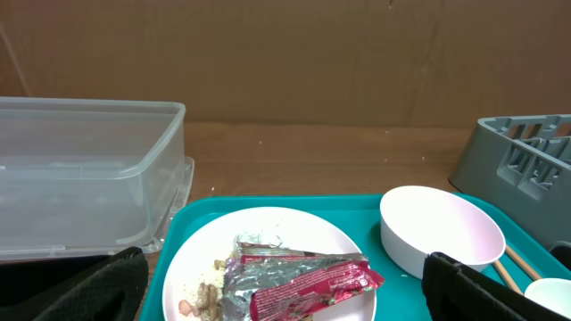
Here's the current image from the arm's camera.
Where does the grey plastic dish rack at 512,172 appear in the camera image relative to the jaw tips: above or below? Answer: The grey plastic dish rack at 512,172 appears above the jaw tips in the camera image.
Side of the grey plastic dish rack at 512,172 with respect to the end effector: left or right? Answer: Easy: right.
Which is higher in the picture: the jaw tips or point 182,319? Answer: The jaw tips are higher in the picture.
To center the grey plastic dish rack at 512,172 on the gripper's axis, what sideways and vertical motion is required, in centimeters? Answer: You'd move 28.4 centimeters to the right and 9.9 centimeters down.
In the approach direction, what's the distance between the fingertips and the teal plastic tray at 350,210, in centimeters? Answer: Approx. 23.9 centimeters.
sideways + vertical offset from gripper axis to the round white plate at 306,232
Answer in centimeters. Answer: The in-plane displacement from the gripper axis to the round white plate at 306,232 amounts to 2.2 centimeters to the right and 14.2 centimeters down.
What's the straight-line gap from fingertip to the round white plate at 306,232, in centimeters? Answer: Around 23.5 centimeters, I'd say.
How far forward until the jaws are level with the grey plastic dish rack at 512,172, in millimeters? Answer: Something like 248 millimeters.
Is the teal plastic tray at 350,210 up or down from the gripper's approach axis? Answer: For pointing at the teal plastic tray at 350,210, the required vertical shift in the tool frame is down.
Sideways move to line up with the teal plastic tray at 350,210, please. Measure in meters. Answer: Approximately 0.082 meters to the right.
